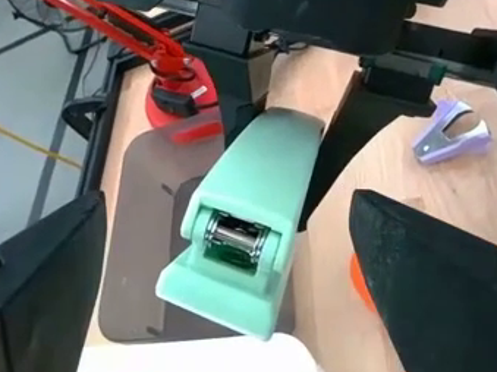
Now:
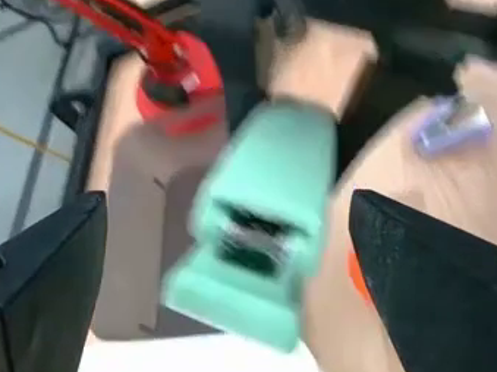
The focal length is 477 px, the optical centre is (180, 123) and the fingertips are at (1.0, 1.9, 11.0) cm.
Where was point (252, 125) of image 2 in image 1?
[246, 138]
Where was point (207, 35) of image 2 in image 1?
[202, 56]
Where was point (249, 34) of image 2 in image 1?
[244, 53]
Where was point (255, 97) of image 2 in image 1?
[253, 108]
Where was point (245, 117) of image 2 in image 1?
[243, 128]
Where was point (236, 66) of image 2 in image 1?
[231, 82]
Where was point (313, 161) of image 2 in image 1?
[297, 168]
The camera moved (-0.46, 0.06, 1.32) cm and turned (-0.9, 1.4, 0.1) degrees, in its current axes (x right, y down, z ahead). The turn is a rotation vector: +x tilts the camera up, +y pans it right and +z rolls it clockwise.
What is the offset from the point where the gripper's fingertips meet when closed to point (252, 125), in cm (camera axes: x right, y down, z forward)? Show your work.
Match in image 1: (246, 138)
Lens distortion: small
With the camera's turn undone = (246, 138) rotated by (0.9, -1.4, -0.1) degrees = (234, 130)
Parallax in x = 234 - 252 = -18 px
Pixels from centre = 234 - 180 = 54 px
Depth = (focal length · move right - pixels from centre · move ahead) / parallax = (477 · (-0.46) - 54 · 1.32) / (-18) = (-219.42 - 71.28) / (-18) = -290.7 / (-18) = 16.1 cm
Right of the camera = (x - centre x) · depth / focal length = (252 - 180) · 16.1 / 477 = 2.4 cm
Down from the camera = (y - centre y) · depth / focal length = (125 - 123) · 16.1 / 477 = 0.1 cm
Offset = (right, down, depth) - fingertips = (2.4, 0.1, 16.1) - (1.0, 1.9, 11.0) = (1.4, -1.8, 5.1) cm
Between the fingers? no
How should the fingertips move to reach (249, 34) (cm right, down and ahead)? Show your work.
Match in image 1: (244, 53)
Lens distortion: small
With the camera's turn undone = (244, 53) rotated by (0.9, -1.4, -0.1) degrees = (232, 45)
Parallax in x = 232 - 249 = -17 px
Pixels from centre = 232 - 180 = 52 px
Depth = (focal length · move right - pixels from centre · move ahead) / parallax = (477 · (-0.46) - 52 · 1.32) / (-17) = (-219.42 - 68.64) / (-17) = -288.06 / (-17) = 16.9 cm
Right of the camera = (x - centre x) · depth / focal length = (249 - 180) · 16.9 / 477 = 2.4 cm
Down from the camera = (y - centre y) · depth / focal length = (34 - 123) · 16.9 / 477 = -3.2 cm
Offset = (right, down, depth) - fingertips = (2.4, -3.2, 16.9) - (1.0, 1.9, 11.0) = (1.4, -5.1, 5.9) cm
Between the fingers? no
